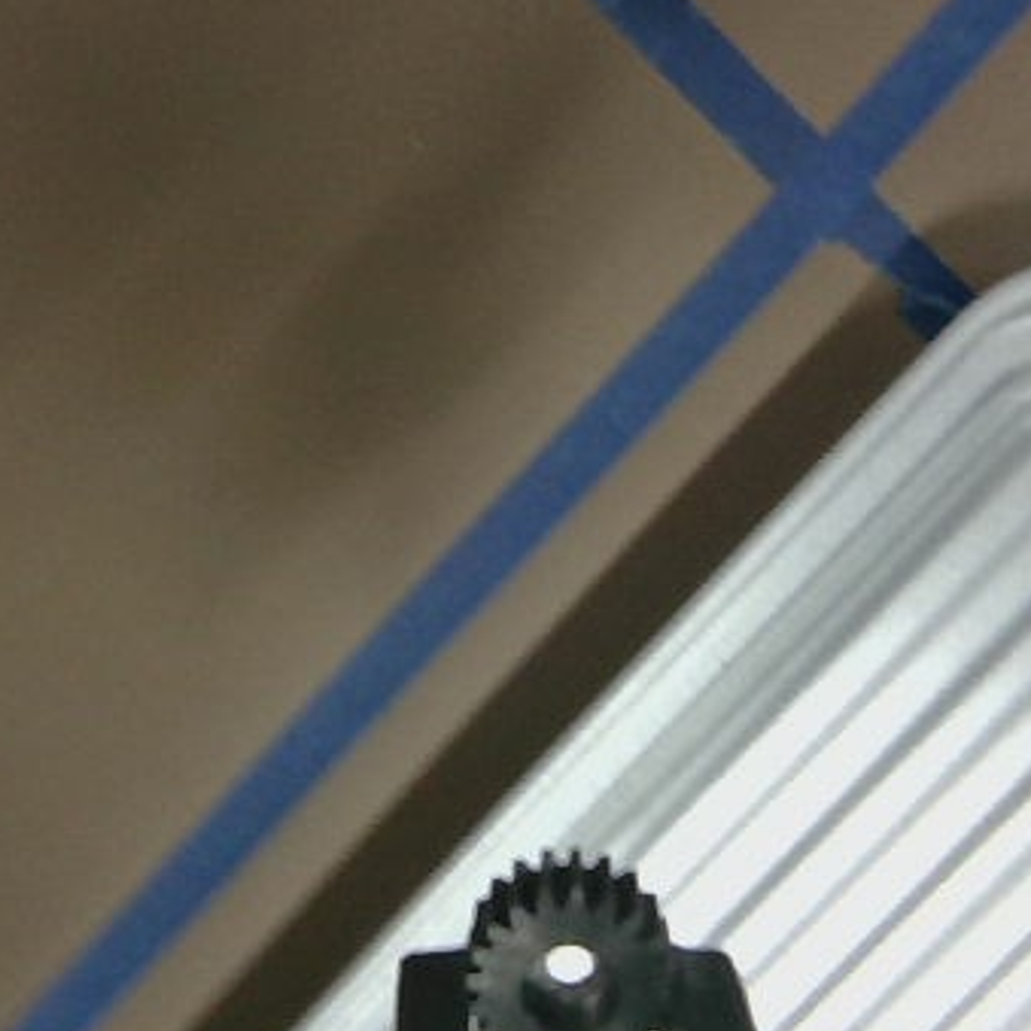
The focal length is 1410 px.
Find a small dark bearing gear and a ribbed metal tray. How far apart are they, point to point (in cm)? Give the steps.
Small dark bearing gear: at (570, 944), depth ~ 15.1 cm
Ribbed metal tray: at (1023, 755), depth ~ 22.4 cm
Difference in the image plane ~ 7.8 cm
Depth difference = 22.4 - 15.1 = 7.3 cm
Straight-line distance = sqrt(difference in the image plane**2 + depth difference**2) = sqrt(7.8**2 + 7.3**2) = 10.7 cm
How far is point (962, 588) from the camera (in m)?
0.22
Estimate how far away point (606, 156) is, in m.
0.20
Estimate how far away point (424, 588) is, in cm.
21.7
